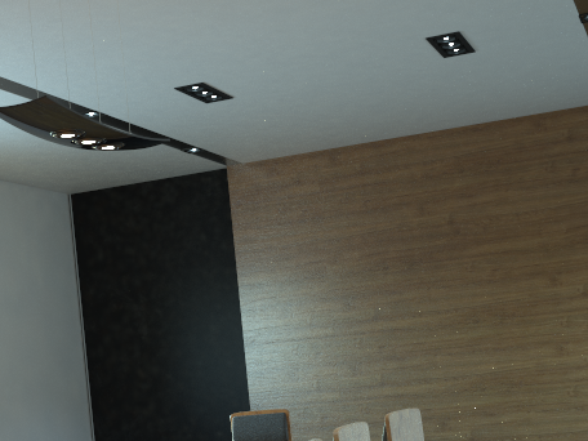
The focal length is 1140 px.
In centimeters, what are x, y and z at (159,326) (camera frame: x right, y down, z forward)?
(-158, 124, 1334)

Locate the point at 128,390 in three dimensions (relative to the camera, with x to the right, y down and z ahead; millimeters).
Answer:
(-1968, 2004, 13404)

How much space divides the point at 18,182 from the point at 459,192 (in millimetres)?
4838

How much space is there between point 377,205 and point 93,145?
23.4 ft

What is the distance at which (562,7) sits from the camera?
8364mm

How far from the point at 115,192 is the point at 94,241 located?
2.09 ft

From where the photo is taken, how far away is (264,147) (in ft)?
40.3

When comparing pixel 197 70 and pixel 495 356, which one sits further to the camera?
pixel 495 356

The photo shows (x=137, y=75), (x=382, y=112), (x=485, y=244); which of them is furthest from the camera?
(x=485, y=244)

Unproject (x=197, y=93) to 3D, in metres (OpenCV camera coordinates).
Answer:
(-0.80, -1.05, 9.74)

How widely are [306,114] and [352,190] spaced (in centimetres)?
189

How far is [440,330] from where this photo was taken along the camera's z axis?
1211 centimetres

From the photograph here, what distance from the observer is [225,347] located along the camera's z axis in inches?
513

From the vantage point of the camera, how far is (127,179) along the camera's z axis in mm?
13322

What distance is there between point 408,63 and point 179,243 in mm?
4721

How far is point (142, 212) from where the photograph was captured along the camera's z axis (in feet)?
44.4

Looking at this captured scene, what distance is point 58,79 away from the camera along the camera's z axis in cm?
884

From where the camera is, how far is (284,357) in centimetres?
1267

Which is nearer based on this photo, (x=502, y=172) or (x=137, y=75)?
(x=137, y=75)

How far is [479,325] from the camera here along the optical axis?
39.3 feet

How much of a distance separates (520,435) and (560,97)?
342cm

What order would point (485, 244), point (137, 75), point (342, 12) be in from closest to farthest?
point (342, 12)
point (137, 75)
point (485, 244)

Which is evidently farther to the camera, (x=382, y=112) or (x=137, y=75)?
(x=382, y=112)
